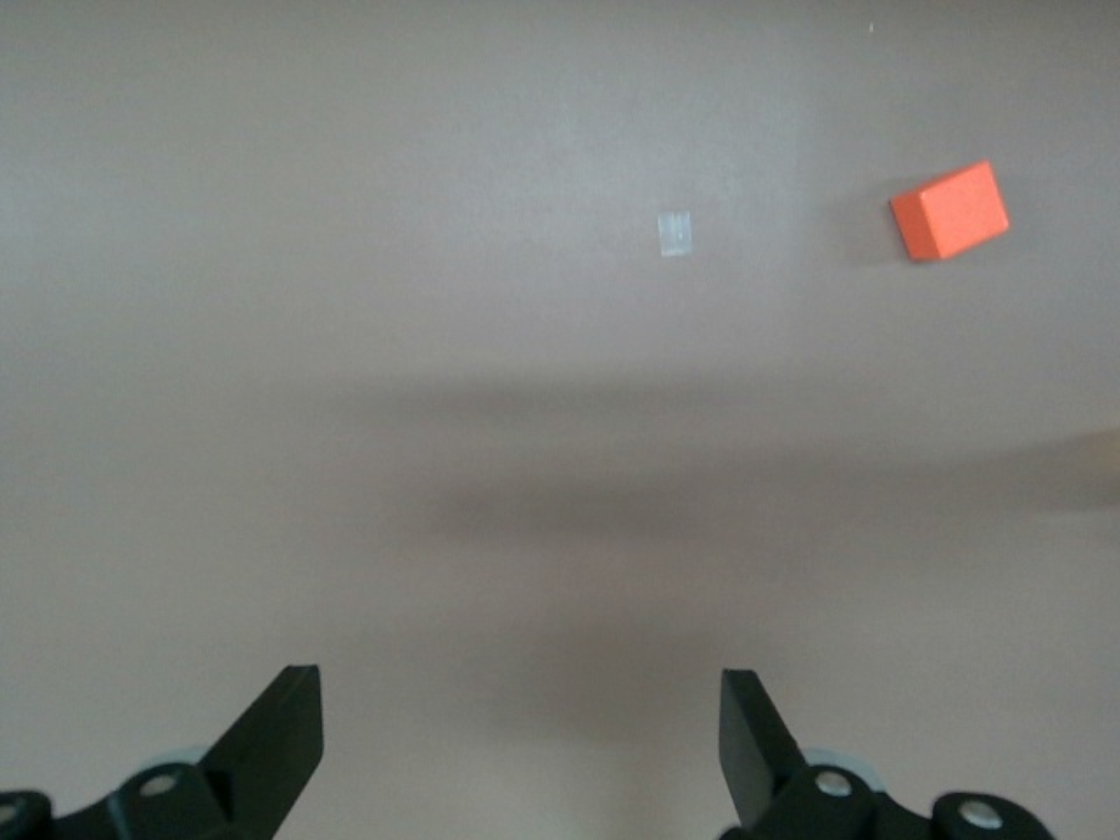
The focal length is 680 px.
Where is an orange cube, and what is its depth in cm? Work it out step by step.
Location: (949, 210)
Opposite edges: (936, 179), (965, 251)
Apparent size = sqrt((965 - 936)^2 + (251 - 179)^2) = 78 px
Physical size: about 5.4 cm
Depth = focal length * physical size / apparent size = 680 * 5.4 / 78 = 47.1 cm
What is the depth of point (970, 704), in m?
0.602
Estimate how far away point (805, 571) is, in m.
0.580
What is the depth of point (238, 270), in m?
0.538
